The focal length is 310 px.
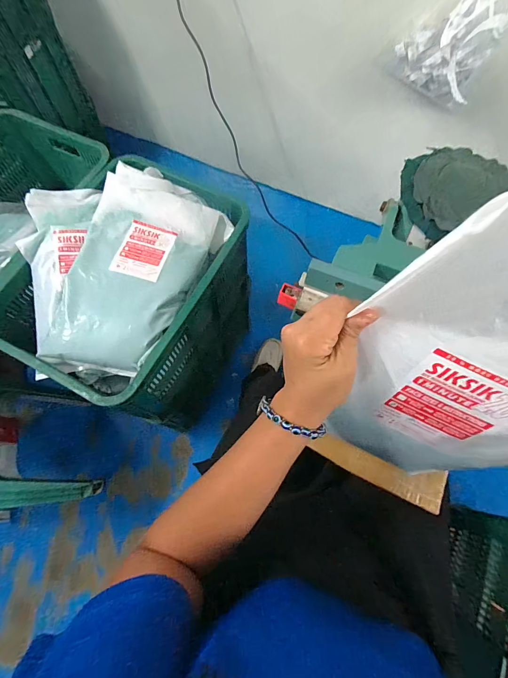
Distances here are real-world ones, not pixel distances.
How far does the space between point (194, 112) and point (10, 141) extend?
717mm

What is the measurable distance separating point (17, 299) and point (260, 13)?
0.977 metres

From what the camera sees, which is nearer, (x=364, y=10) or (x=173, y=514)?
(x=173, y=514)

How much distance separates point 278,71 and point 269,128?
17.8 centimetres

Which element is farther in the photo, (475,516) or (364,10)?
(364,10)

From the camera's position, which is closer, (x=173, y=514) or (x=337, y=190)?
(x=173, y=514)

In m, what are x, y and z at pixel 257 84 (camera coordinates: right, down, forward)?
(0.011, -0.821, 1.012)

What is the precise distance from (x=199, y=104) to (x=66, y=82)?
0.473m

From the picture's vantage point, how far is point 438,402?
0.282m

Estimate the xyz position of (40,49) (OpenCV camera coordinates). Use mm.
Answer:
(-680, -919, 999)

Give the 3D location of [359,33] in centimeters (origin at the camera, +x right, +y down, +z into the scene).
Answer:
(27.5, -79.7, 81.9)

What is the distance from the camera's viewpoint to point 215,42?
3.051ft

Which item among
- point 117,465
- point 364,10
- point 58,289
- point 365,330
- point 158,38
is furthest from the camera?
point 158,38

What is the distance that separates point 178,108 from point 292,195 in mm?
575

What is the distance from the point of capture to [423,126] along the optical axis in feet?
3.003

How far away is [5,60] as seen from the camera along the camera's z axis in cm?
89.7

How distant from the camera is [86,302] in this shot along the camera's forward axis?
577 millimetres

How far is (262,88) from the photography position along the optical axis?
1.022 metres

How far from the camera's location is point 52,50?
105.6 centimetres

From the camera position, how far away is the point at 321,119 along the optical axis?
1057 millimetres

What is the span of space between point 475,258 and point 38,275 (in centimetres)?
73.0

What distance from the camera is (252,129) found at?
1144mm

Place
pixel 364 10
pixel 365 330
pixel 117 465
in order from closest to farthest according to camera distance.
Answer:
pixel 365 330 < pixel 364 10 < pixel 117 465
